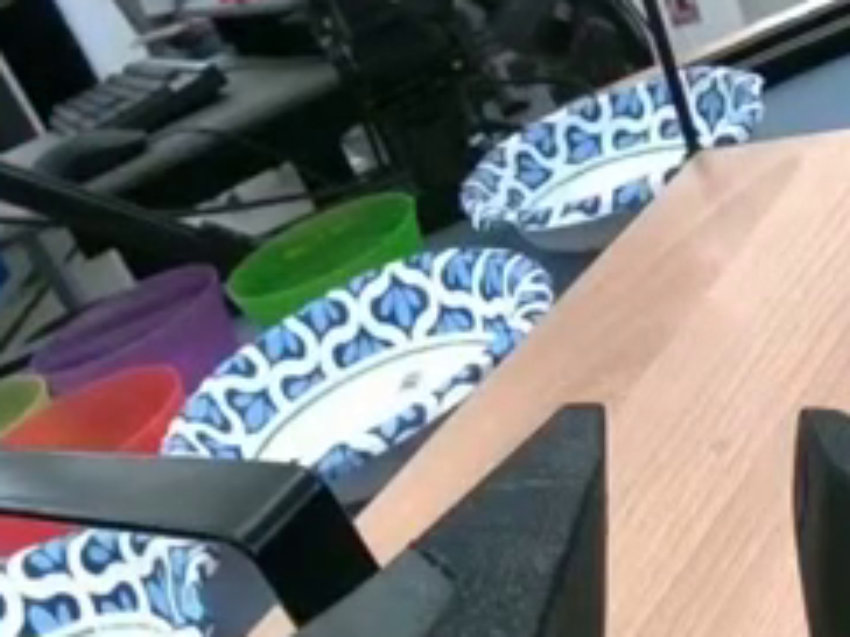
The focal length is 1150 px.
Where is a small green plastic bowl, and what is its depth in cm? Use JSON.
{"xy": [362, 236], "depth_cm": 71.7}
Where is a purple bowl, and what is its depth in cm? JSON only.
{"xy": [159, 323], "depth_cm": 70.8}
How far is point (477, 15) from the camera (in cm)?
62.1
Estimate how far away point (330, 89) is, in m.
1.151
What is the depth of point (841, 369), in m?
0.377
